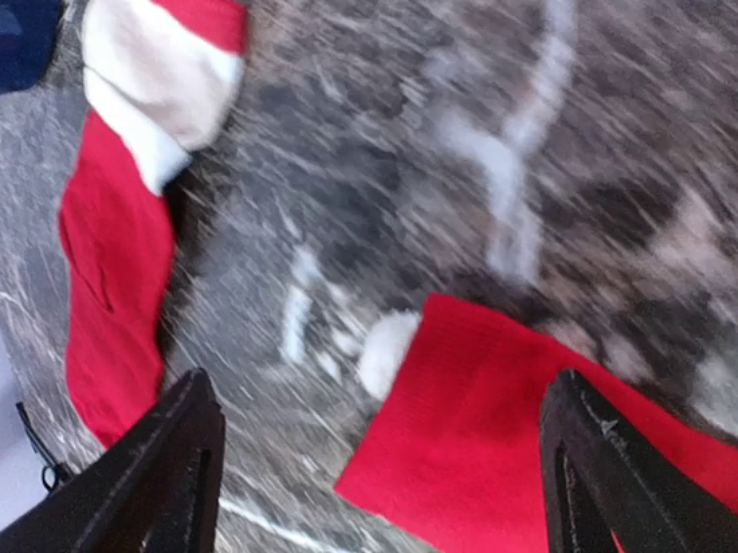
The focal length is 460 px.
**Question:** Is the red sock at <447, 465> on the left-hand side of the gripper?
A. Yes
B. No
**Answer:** B. No

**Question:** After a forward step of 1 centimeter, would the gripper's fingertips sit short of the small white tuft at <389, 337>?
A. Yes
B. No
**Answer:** A. Yes

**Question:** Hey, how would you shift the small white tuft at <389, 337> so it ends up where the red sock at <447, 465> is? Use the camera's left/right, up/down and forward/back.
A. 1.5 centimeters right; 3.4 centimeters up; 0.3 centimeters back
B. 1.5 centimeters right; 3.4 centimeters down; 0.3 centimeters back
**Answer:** B. 1.5 centimeters right; 3.4 centimeters down; 0.3 centimeters back

